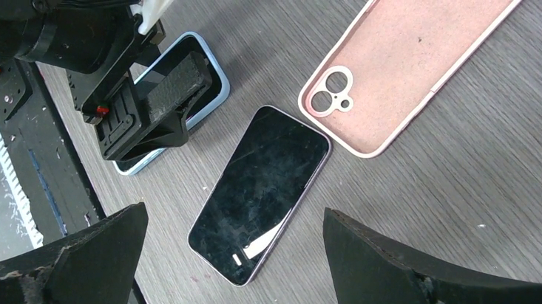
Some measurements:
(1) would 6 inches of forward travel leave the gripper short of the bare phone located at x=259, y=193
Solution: No
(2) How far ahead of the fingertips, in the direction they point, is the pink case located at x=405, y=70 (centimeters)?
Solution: 11.7 centimeters
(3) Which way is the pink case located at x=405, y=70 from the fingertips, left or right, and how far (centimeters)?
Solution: 11.9 centimeters to the right
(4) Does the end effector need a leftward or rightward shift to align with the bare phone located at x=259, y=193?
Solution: Right
